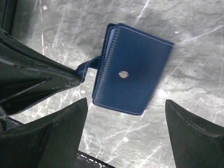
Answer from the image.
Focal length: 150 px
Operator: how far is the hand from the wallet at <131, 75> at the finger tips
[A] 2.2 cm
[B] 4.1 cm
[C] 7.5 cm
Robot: B
